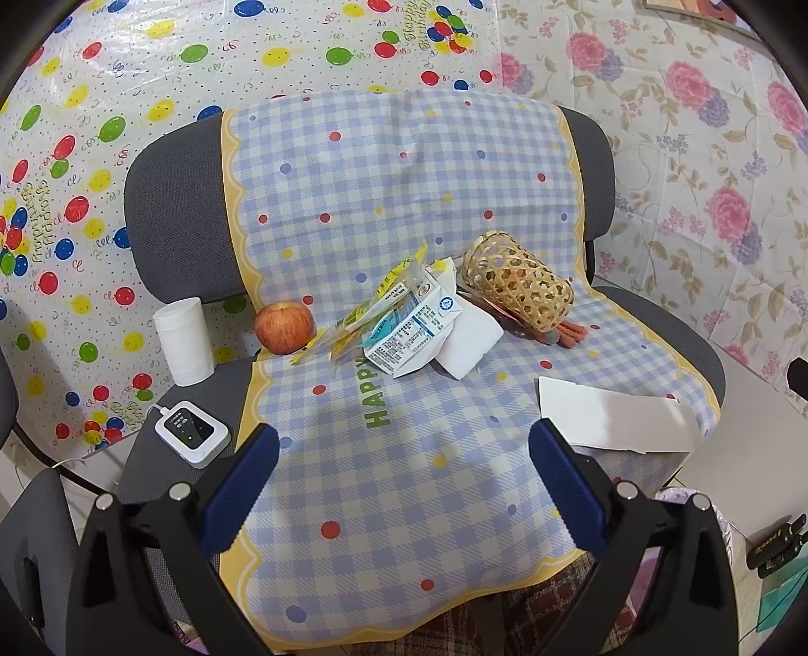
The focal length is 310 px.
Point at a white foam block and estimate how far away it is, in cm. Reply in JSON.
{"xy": [467, 343], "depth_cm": 30.8}
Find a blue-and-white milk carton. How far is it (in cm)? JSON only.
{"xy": [412, 331], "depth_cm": 31.7}
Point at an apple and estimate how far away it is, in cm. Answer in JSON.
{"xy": [283, 328], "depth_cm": 38.2}
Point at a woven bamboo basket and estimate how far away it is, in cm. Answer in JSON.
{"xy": [518, 285], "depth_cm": 34.8}
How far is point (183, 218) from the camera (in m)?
0.32
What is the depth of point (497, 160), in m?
0.42
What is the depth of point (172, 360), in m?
0.33
